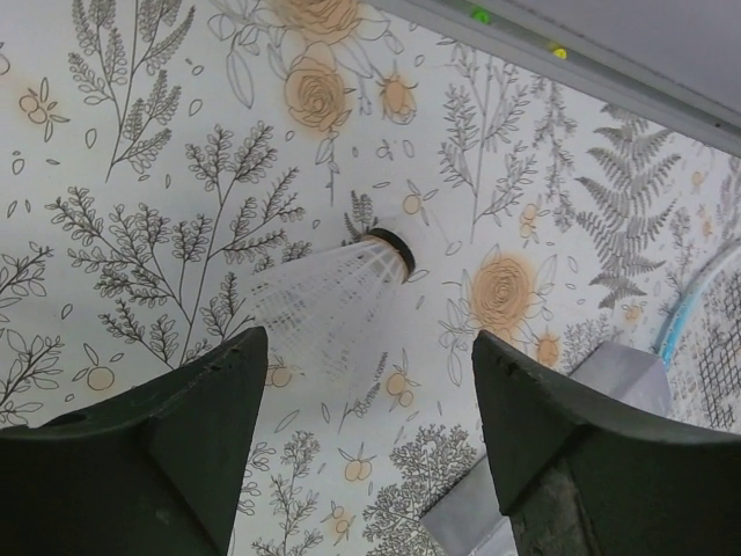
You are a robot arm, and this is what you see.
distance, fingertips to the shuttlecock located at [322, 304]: 5.7 centimeters.
